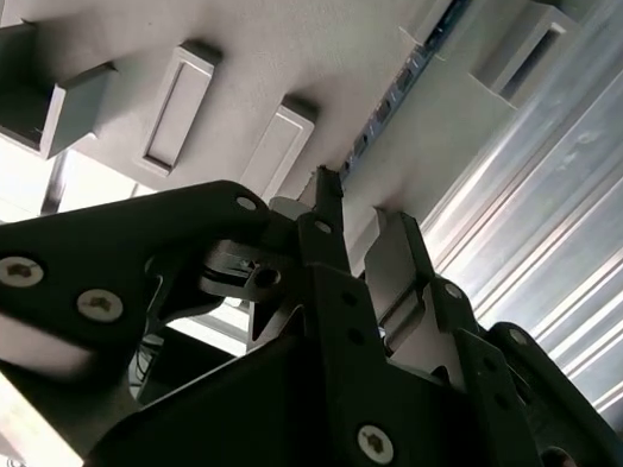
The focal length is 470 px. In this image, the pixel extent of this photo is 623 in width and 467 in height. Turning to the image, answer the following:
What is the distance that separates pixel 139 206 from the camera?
97 millimetres

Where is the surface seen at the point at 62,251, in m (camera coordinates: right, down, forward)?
(-0.041, 0.003, 0.078)

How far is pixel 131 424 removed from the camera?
6.1cm

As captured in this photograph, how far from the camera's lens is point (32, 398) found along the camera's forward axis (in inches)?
2.60

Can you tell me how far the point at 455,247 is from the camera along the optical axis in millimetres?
252

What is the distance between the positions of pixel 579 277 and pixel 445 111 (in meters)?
0.13

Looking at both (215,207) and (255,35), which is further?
(255,35)

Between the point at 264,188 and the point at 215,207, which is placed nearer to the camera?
the point at 215,207

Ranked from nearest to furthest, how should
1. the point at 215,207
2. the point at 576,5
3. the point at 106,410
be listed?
the point at 106,410 < the point at 215,207 < the point at 576,5

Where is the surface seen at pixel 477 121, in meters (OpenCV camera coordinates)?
(0.075, -0.051, 0.212)

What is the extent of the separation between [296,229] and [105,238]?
0.05m

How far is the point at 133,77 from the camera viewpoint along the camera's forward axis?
0.21 meters

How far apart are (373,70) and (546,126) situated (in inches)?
3.37

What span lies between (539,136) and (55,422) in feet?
0.73

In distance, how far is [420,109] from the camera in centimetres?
21.0

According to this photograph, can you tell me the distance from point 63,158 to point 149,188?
4.6 cm

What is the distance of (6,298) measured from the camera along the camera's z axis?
0.07 metres

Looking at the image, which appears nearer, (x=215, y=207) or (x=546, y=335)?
(x=215, y=207)

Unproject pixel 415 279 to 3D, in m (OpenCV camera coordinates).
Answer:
(0.031, 0.014, 0.137)

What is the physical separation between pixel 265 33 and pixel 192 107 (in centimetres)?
4.4

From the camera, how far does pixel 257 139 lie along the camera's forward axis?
22.1 cm

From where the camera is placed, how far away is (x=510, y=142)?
0.724 ft

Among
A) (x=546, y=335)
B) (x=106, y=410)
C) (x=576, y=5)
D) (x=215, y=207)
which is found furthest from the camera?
(x=546, y=335)
